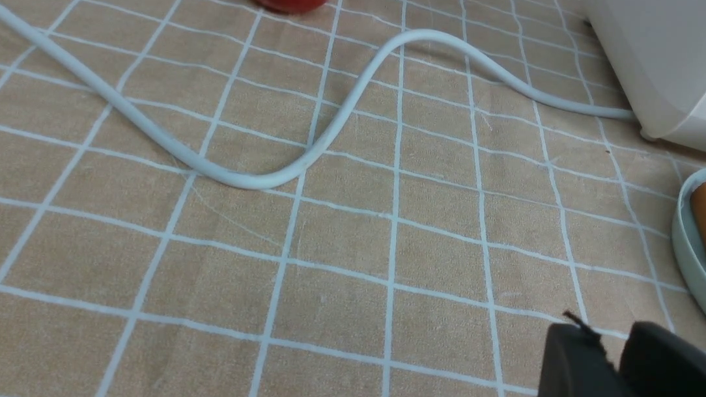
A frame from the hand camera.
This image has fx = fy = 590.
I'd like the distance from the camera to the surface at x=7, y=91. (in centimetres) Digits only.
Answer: 26
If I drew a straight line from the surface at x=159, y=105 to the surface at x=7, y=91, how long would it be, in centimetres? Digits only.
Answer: 6
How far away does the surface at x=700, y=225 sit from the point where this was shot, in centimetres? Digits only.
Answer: 33
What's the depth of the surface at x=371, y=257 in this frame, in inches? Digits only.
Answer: 10
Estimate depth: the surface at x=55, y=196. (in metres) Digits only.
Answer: 0.23
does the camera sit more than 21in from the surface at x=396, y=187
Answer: no
